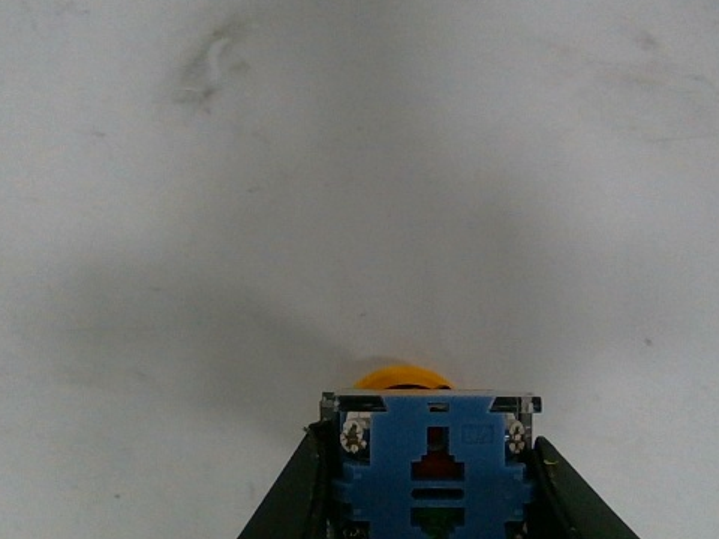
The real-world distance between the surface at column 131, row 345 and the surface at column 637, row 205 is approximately 15.3 cm.
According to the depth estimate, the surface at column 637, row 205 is 17.9 cm from the camera.
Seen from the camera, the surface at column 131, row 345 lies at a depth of 16.7 cm.
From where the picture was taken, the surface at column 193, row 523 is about 15.9 cm away.
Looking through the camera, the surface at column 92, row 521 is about 15.8 cm away.
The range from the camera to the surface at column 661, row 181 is 18.1 cm.
